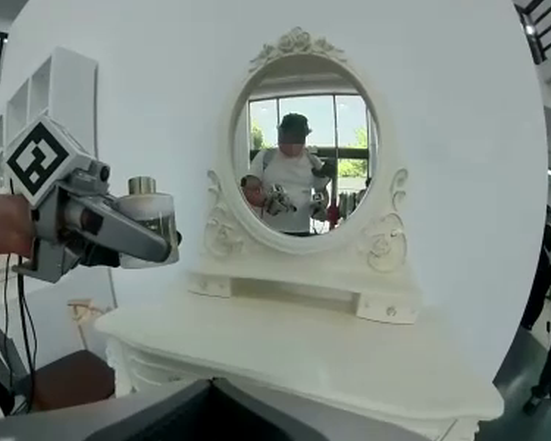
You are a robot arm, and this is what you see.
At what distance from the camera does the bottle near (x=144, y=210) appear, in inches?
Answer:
About 7.8in.
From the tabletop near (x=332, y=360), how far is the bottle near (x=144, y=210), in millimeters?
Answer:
About 449mm.
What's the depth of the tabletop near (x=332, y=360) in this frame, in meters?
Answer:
About 0.412m.
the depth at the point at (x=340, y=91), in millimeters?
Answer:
About 709mm.
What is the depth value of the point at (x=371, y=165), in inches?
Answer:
About 28.0in.
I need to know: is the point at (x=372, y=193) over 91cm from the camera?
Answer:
No.
